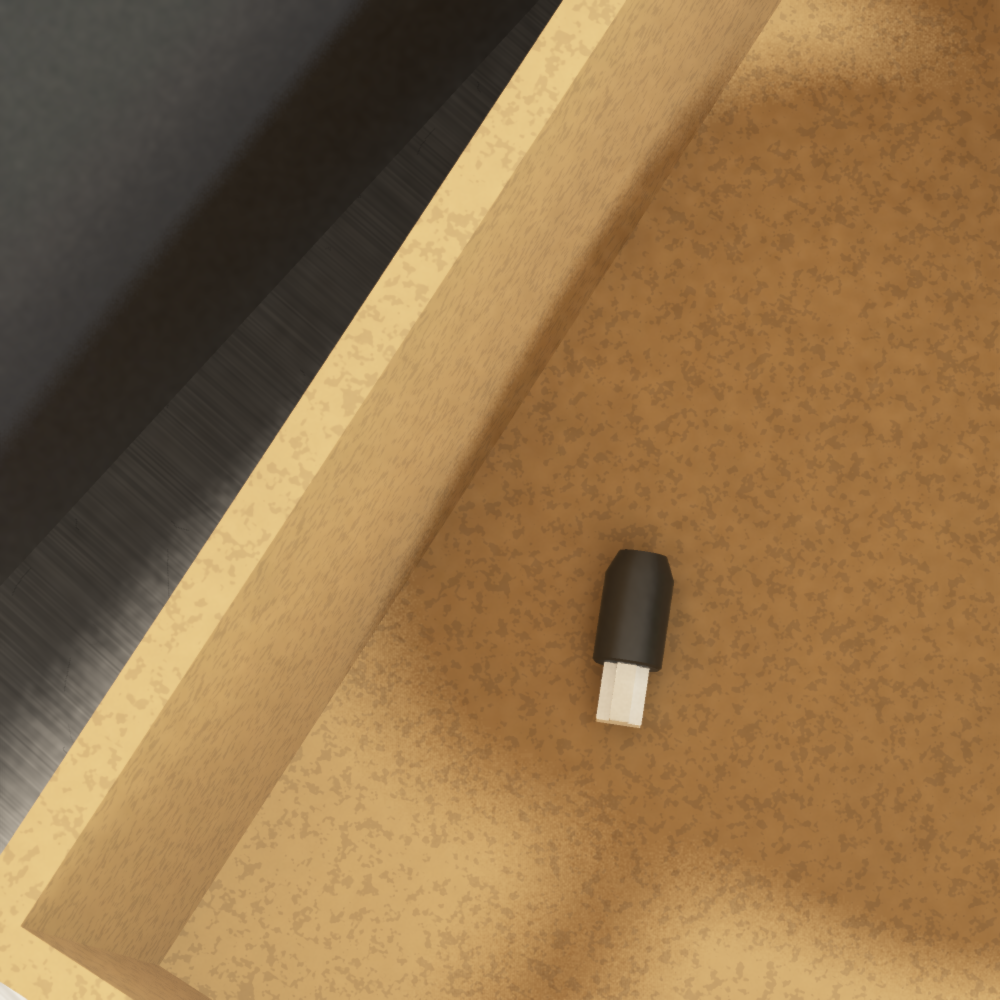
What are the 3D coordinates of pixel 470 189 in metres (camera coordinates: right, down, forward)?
(-0.006, -0.060, 0.592)

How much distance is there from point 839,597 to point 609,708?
0.068 m

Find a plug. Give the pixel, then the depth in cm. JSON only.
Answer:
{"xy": [631, 632], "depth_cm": 78.0}

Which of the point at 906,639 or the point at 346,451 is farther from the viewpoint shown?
the point at 906,639

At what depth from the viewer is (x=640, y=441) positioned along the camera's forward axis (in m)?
0.804

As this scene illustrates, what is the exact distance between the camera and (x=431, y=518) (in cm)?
77.1

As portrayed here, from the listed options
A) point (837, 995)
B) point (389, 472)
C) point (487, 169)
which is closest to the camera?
point (487, 169)

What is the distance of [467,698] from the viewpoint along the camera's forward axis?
0.792 m

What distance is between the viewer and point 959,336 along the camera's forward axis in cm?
80.8

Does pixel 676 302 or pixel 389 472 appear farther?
pixel 676 302

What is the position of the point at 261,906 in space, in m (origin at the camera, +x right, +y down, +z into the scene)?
(-0.061, 0.104, 0.782)

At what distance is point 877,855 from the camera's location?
783mm

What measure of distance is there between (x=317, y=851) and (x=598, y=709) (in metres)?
0.081

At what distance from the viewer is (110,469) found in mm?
807

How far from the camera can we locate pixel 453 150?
2.696 ft

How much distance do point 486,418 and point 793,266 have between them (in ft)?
0.346

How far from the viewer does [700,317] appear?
0.810 meters

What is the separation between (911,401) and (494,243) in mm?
217
